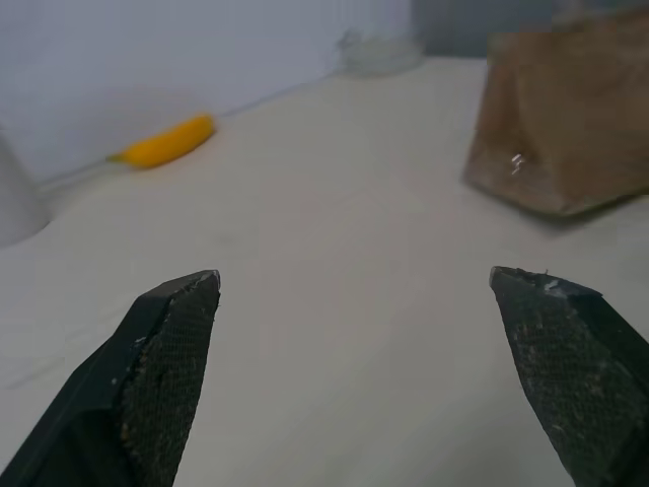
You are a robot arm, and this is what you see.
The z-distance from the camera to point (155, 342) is 7 centimeters.
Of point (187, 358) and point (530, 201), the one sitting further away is point (530, 201).
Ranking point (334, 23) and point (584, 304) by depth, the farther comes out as point (334, 23).
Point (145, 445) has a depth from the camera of 6 centimeters.
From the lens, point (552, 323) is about 8 centimeters away.
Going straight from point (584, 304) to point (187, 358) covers 8 centimeters.
